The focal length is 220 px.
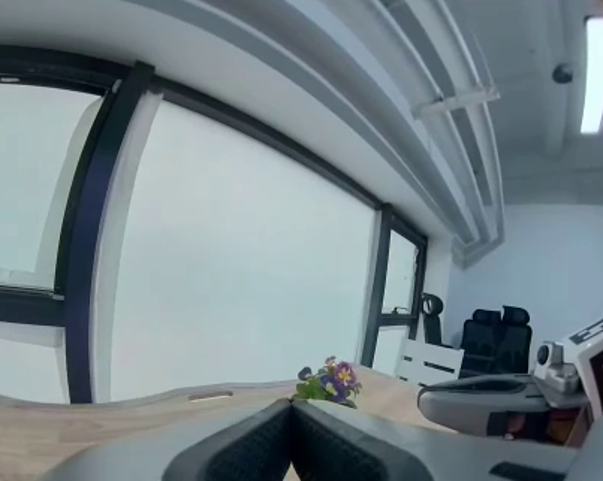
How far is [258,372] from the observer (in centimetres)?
95.9

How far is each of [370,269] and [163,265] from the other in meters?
1.352

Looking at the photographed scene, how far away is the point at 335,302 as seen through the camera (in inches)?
53.99

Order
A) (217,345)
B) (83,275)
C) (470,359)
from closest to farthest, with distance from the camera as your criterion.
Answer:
(83,275) < (217,345) < (470,359)

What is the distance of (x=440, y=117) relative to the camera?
103.8cm

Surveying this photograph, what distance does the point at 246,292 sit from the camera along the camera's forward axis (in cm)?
96.5

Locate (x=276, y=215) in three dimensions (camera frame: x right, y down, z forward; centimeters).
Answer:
(-12.3, -12.3, 111.5)

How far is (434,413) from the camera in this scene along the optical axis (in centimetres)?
12.9

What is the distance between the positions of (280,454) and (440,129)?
1.486m

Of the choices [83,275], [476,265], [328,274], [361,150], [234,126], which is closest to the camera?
[83,275]

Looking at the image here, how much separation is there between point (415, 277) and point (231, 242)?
6.451 feet

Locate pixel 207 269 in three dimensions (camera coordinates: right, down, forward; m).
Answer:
(-0.380, 0.108, 0.859)

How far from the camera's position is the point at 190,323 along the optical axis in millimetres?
785

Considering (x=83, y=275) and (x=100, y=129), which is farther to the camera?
(x=100, y=129)

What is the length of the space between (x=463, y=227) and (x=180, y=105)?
9.223 feet

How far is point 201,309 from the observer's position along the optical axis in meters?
0.822

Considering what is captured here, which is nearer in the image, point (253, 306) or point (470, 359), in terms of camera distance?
point (253, 306)

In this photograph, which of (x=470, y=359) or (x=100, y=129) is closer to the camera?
(x=100, y=129)

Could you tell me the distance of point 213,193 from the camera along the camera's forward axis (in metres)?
0.910

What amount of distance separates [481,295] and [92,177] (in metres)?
3.589

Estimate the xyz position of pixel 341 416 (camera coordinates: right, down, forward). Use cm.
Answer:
(1.9, 7.3, 7.6)

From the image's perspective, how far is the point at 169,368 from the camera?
69.8 centimetres

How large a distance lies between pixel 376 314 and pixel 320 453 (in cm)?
162.8
